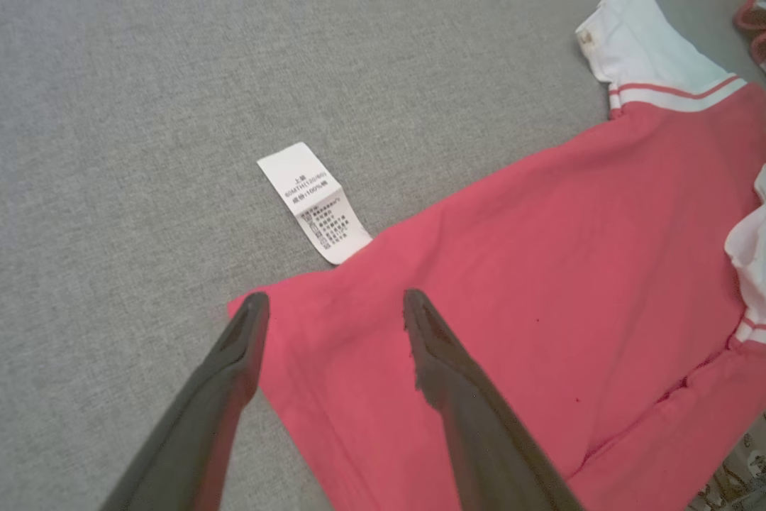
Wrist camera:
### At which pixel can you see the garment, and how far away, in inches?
x=520, y=284, 7 in

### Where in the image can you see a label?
x=314, y=203

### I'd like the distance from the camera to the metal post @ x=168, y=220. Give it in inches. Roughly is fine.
No metal post in view.

